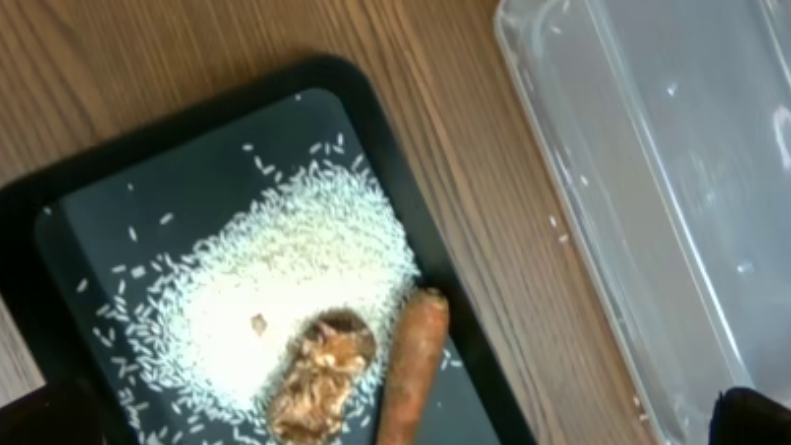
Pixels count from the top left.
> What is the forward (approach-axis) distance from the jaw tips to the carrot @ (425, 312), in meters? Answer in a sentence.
Ignoring sideways offset, the carrot @ (425, 312) is ahead of the fingertips along the gripper's pointing direction by 0.194 meters.
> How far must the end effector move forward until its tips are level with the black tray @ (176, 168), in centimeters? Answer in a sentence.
Along the tool axis, the black tray @ (176, 168) sits beyond the tool tip by 22.4 centimeters.
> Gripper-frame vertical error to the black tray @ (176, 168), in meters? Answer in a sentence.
The TCP, moving up or down in gripper coordinates to center on the black tray @ (176, 168), needs to go 0.061 meters down.
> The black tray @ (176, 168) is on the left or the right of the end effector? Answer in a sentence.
To center on the black tray @ (176, 168), the arm must translate left.
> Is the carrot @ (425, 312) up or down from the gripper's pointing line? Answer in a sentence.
In the gripper frame, pointing straight at the carrot @ (425, 312) requires the gripper to move down.
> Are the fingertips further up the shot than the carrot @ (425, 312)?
No.
